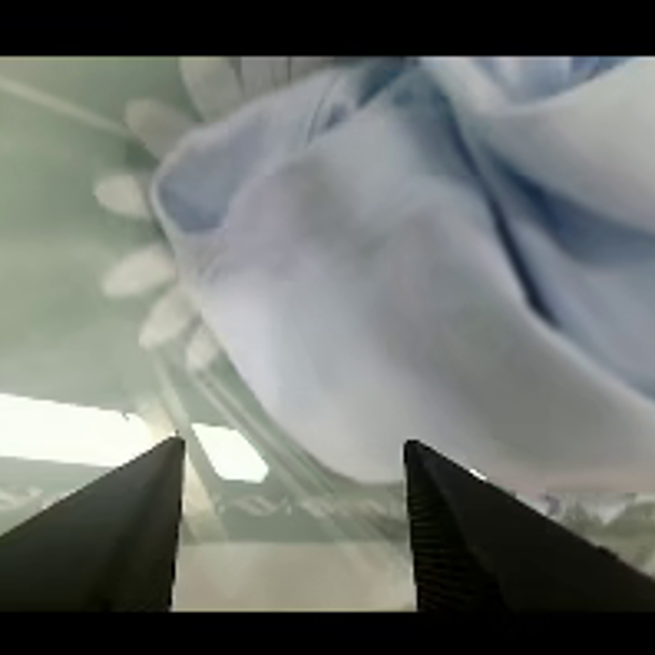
- depth at pixel x=54, y=527 (millimeters): 82
- depth excess of pixel x=325, y=580 over pixel x=200, y=349 (millimeters): 111
- depth at pixel x=110, y=213 (millimeters): 207
- pixel x=120, y=223 z-depth (millimeters): 210
